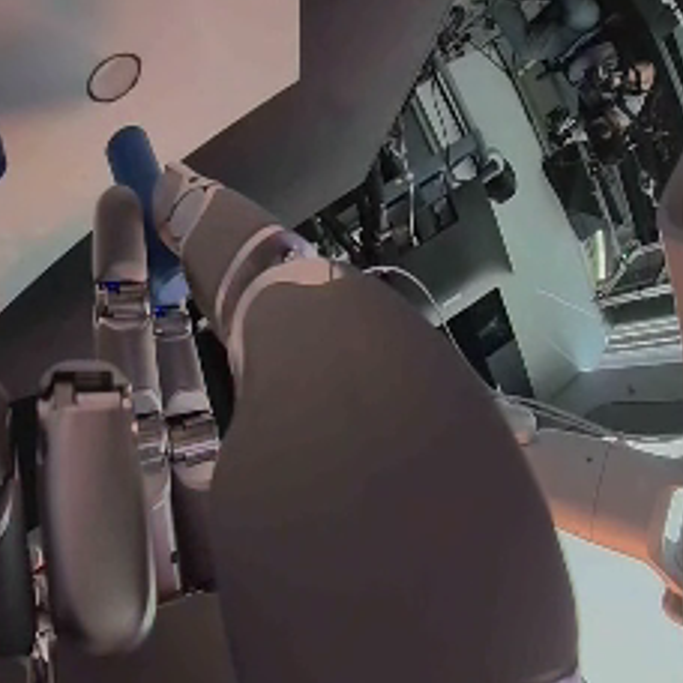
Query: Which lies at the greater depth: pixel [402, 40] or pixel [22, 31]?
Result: Comparing pixel [22, 31] and pixel [402, 40], the more distant object is pixel [402, 40].
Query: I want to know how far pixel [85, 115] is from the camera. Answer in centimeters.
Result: Pixel [85, 115] is at a depth of 12.5 centimetres.
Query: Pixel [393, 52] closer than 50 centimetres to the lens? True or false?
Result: true
